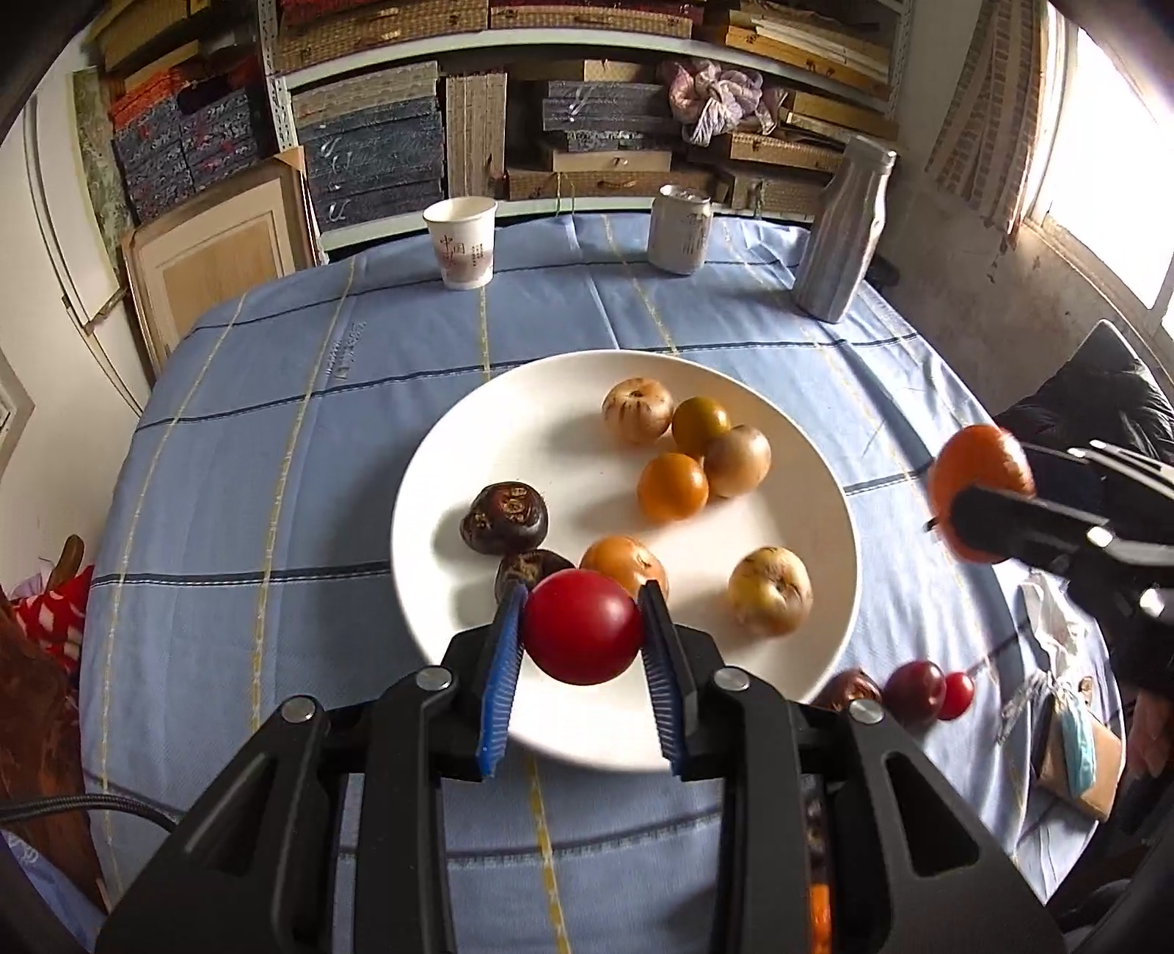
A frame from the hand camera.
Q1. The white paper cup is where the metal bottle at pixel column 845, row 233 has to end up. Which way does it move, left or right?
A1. left

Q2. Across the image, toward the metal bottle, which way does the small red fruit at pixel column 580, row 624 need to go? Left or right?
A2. right

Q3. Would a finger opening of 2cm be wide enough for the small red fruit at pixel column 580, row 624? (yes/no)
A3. no

